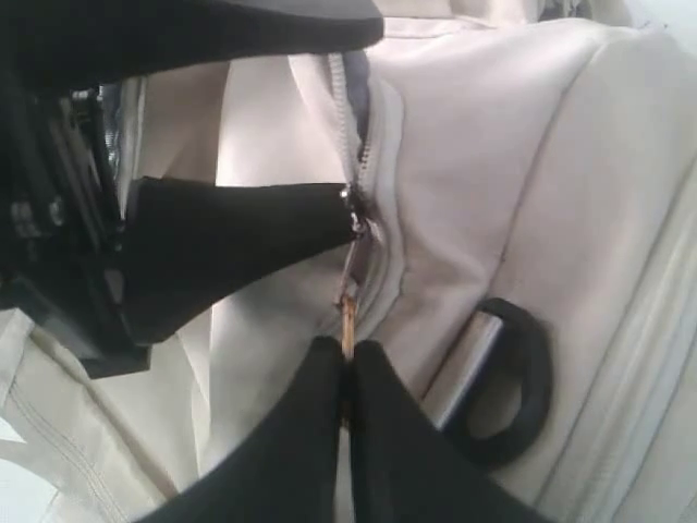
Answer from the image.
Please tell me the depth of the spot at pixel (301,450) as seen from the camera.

Around 7 centimeters.

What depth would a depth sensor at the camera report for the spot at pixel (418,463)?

Around 7 centimeters.

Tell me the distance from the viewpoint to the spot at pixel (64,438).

Around 32 centimeters.

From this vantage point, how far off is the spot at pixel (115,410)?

Around 31 centimeters.

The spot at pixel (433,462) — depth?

Around 7 centimeters.

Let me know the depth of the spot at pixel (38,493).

Around 41 centimeters.

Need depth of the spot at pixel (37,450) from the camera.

Around 34 centimeters.

